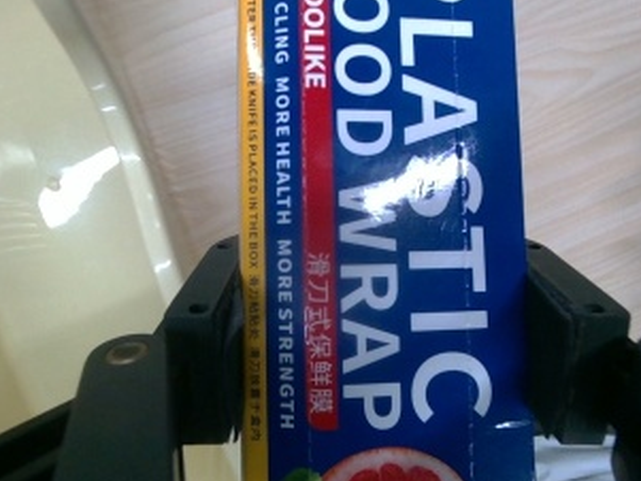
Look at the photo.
What depth would a depth sensor at the camera report for the spot at pixel (388, 73)? Use centimetres. Roughly is fine. Write numbers in words. nine centimetres
quick q: the spot at pixel (527, 458) farther from cam than the spot at pixel (41, 303)? Reply YES or NO. NO
If you stretched a string from the spot at pixel (371, 305) straight to the spot at pixel (388, 73), how long would it be? Use centimetres. Roughly is fine. Write numbers in words. four centimetres
what depth is the spot at pixel (288, 367) at
Use centimetres. Roughly is fine. Write numbers in words. eight centimetres
What's the camera depth reading for the spot at pixel (441, 60)? Use centimetres. Roughly is fine. Write numbers in words. nine centimetres
